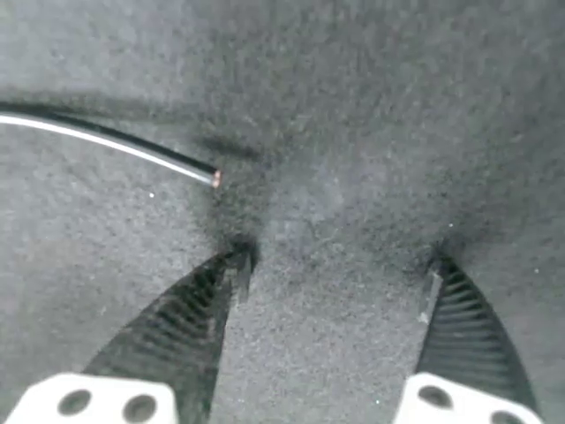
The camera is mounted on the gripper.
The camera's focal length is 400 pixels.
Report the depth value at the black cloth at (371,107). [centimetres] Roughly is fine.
10 centimetres

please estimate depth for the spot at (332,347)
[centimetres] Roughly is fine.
15 centimetres

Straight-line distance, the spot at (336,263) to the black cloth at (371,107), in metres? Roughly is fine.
0.05 metres

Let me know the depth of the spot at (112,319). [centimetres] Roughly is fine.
14 centimetres

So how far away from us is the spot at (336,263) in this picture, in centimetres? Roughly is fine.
13 centimetres

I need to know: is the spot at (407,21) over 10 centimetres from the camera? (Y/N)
N

